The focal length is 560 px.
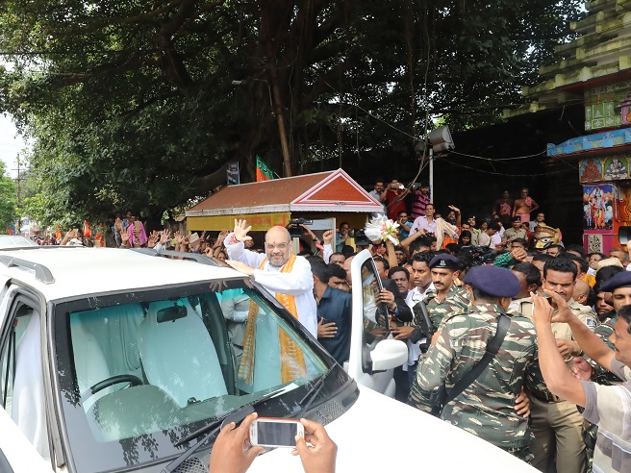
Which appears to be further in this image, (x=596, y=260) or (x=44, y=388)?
(x=596, y=260)

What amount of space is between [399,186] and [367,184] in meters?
4.45

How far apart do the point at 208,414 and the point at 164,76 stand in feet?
47.9

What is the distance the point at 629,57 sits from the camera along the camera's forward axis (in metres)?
11.1

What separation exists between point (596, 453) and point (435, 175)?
14.1m

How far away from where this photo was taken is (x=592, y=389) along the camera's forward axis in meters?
2.32

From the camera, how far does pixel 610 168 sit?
38.1 ft

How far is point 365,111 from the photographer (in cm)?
1500

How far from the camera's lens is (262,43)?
13.0 meters

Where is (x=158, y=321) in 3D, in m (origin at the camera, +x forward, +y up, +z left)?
(2.51, -0.39, 0.73)

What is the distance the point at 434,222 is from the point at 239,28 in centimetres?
781

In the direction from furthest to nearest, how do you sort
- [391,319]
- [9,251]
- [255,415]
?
[391,319] > [9,251] > [255,415]

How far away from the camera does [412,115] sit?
44.6 feet

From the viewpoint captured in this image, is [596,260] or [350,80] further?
[350,80]

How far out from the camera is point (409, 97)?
15.5 metres

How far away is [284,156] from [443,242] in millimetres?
4276

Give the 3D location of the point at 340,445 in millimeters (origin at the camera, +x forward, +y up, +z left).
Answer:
(2127, -781, -84)

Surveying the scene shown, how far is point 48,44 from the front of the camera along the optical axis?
1364 centimetres

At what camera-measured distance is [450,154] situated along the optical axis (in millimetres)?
15864

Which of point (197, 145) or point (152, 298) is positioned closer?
point (152, 298)

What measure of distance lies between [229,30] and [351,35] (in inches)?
132

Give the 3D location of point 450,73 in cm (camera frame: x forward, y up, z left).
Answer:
(1555, 436, -353)

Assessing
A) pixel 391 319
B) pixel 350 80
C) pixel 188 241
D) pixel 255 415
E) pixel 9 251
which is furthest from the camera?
pixel 350 80
